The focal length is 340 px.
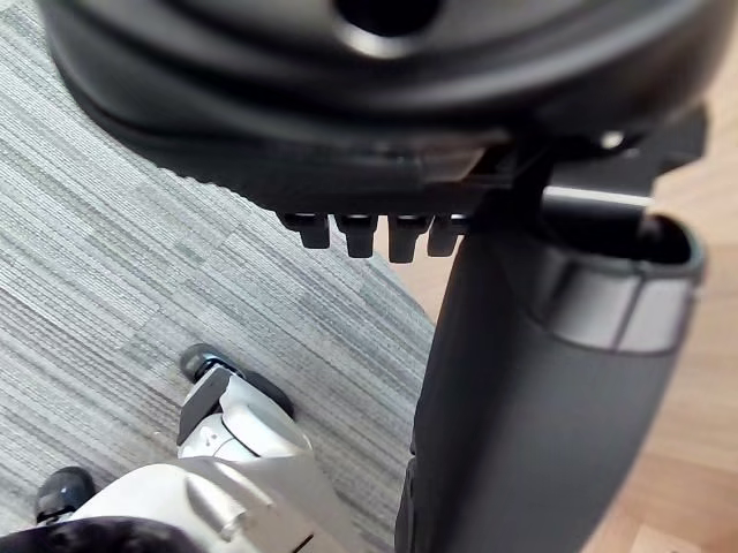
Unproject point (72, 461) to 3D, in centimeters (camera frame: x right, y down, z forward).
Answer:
(-43.8, 23.5, 47.8)

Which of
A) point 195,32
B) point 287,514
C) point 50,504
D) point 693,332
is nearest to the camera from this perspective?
point 195,32

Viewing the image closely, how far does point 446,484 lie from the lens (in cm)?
6.0

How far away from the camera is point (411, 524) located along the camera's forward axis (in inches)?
3.03

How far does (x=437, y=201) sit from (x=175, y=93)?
0.044 metres

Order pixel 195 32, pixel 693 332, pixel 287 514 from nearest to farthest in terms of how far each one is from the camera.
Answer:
pixel 195 32 → pixel 287 514 → pixel 693 332

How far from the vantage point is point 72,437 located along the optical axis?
48.1cm

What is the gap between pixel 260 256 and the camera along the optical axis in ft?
1.933

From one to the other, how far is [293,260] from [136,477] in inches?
18.59

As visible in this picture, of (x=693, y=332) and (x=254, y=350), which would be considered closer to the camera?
(x=693, y=332)

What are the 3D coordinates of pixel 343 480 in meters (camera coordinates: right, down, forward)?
(-0.071, 0.322, 0.595)

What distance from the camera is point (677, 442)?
0.349 meters

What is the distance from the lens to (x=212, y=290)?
1.837 ft

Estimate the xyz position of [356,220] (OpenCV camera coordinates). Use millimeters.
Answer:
(-9, -24, 113)

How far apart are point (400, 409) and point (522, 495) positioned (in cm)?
61.7

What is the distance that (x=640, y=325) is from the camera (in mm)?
40

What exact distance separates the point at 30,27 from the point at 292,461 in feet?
2.522

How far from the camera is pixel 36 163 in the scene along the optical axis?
1.636ft

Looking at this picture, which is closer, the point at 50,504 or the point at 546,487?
the point at 546,487

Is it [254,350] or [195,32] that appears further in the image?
[254,350]

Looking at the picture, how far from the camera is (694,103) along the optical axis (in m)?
0.041

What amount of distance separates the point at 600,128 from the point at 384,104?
0.027 m

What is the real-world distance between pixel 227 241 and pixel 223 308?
4.39 inches
